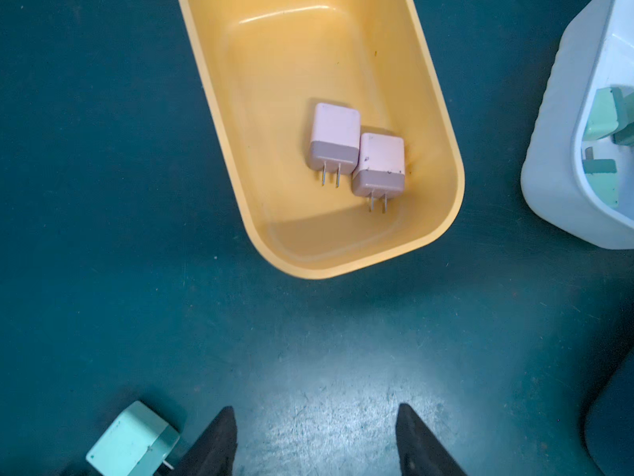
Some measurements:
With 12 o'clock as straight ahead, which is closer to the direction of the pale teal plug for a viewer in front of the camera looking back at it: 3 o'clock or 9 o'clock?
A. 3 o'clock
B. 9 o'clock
A
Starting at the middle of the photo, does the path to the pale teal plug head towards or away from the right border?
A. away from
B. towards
A
